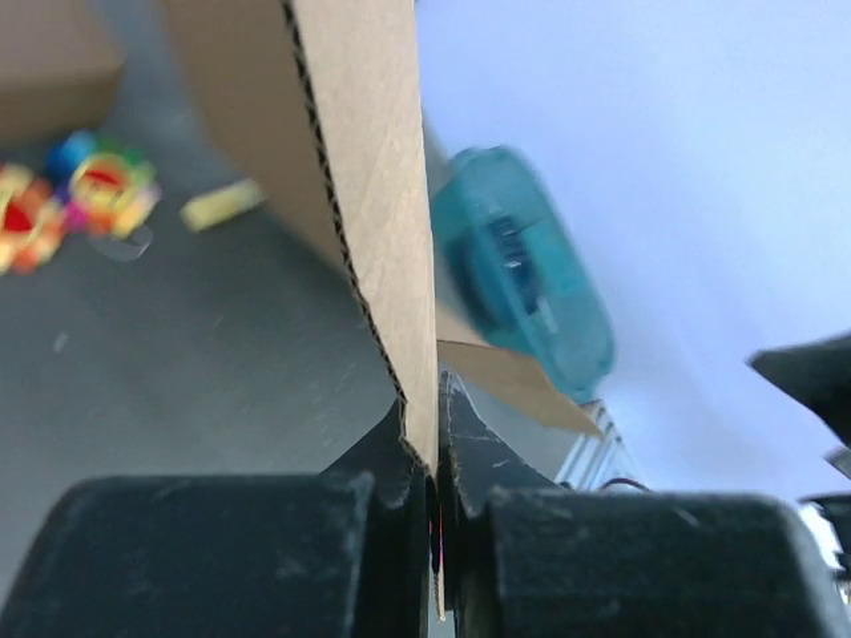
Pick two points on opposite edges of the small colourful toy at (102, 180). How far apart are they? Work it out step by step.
True size ≈ 7.1 cm
Edges: (83, 229), (117, 144)
Apparent size = √((117 − 83)² + (229 − 144)²) = 92 px
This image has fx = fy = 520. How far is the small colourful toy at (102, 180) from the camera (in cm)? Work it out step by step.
Distance = focal length × true size ÷ apparent size = 520 × 7.1 ÷ 92 = 40.1 cm
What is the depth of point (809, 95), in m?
0.604
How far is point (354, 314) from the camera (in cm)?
54.5
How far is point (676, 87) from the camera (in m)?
0.670
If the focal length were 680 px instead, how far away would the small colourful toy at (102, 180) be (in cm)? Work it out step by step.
Distance = focal length × true size ÷ apparent size = 680 × 7.1 ÷ 92 = 52.5 cm
